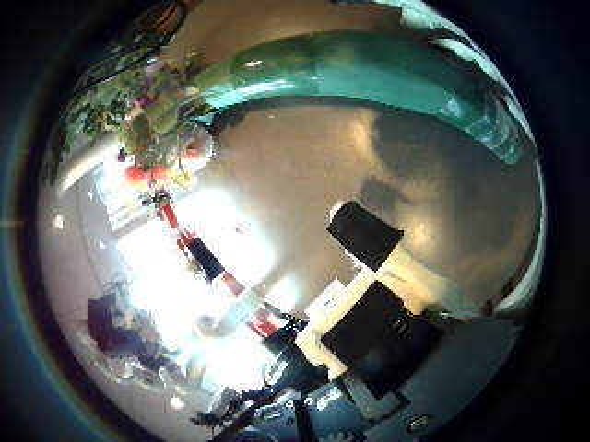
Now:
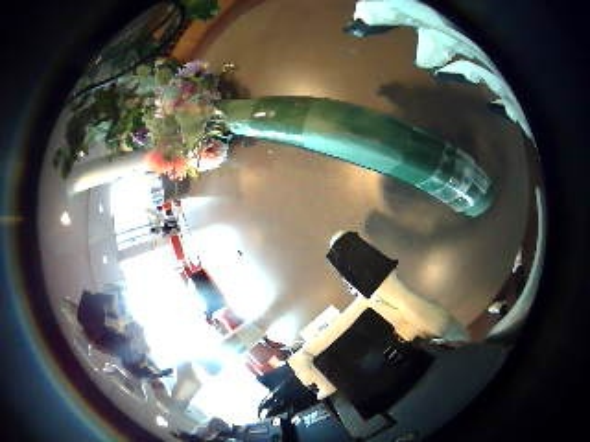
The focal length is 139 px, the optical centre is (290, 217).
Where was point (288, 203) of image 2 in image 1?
[289, 175]
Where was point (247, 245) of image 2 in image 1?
[244, 218]
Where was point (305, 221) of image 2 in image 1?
[308, 196]
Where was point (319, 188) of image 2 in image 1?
[327, 160]
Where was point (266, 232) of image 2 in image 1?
[264, 206]
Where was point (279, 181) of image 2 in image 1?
[277, 149]
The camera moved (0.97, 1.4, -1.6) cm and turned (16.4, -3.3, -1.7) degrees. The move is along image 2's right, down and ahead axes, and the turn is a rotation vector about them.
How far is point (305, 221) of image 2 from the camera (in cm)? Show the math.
Same point in image 1: (308, 196)
Lens distortion: small
With the camera's turn undone = (308, 196) rotated by (-16.4, 3.3, 1.7) degrees = (316, 237)
Disparity in y = 237 − 221 = 16 px
Pixels from centre = 237 − 217 = 20 px
Depth = (focal length × move down − pixels from centre × move ahead) / disparity = (139 × 1.4 − 20 × (-1.6)) / 16 = (194.6 − (-32)) / 16 = 226.6 / 16 = 14.2 cm
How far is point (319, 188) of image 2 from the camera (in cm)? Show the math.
Same point in image 1: (327, 160)
Lens distortion: small
With the camera's turn undone = (327, 160) rotated by (-16.4, 3.3, 1.7) degrees = (334, 203)
Disparity in x = 334 − 319 = 15 px
Pixels from centre = 334 − 290 = 44 px
Depth = (focal length × move right − pixels from centre × move ahead) / disparity = (139 × 0.97 − 44 × (-1.6)) / 15 = (134.83 − (-70.4)) / 15 = 205.23 / 15 = 13.7 cm
